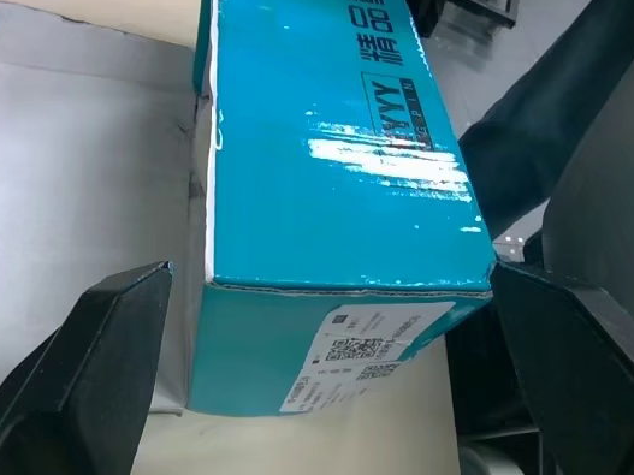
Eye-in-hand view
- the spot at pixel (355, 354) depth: 0.164 m.
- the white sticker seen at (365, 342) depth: 0.156 m.
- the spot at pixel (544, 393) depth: 0.081 m.
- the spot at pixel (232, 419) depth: 0.209 m.
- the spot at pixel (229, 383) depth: 0.172 m.
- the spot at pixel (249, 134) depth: 0.144 m.
